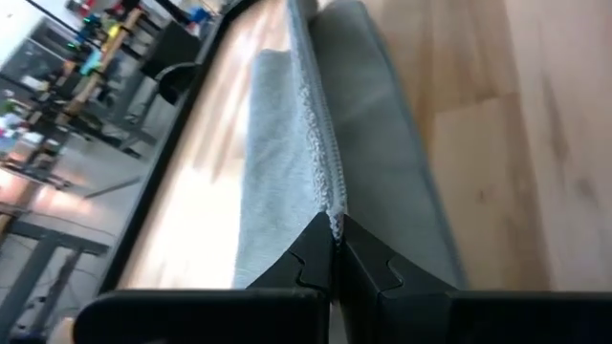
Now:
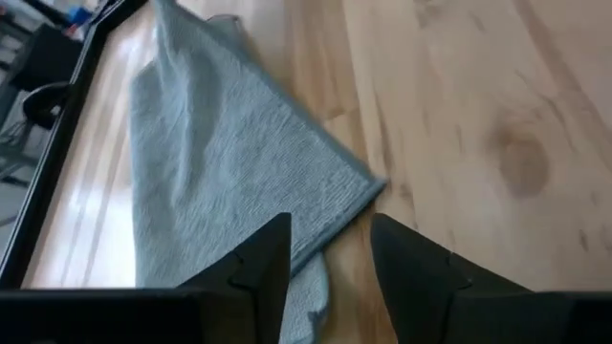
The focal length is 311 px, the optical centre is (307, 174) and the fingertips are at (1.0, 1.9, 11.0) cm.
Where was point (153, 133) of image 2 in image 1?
[272, 108]
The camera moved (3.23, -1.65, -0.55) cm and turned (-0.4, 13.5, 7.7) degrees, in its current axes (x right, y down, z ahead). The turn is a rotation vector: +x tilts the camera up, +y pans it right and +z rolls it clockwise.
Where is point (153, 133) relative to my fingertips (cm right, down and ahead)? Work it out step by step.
In image 1: (272, 108)
Lens distortion: small
With the camera's turn undone = (272, 108) rotated by (0.4, -13.5, -7.7) degrees = (185, 112)
Disparity in x = 185 - 153 = 32 px
Pixels from centre = 185 - 307 = -122 px
Depth = (focal length · move right - pixels from centre · move ahead) / disparity = (311 · 3.23 - (-122) · (-0.55)) / 32 = (1004.53 - 67.1) / 32 = 937.43 / 32 = 29.3 cm
Right of the camera ≈ -14.6 cm
Down from the camera ≈ -3.9 cm
Offset = (right, down, depth) - fingertips = (-14.6, -3.9, 29.3) - (1.0, 1.9, 11.0) = (-15.6, -5.8, 18.3) cm
Would closing now pinch that exact spot? no
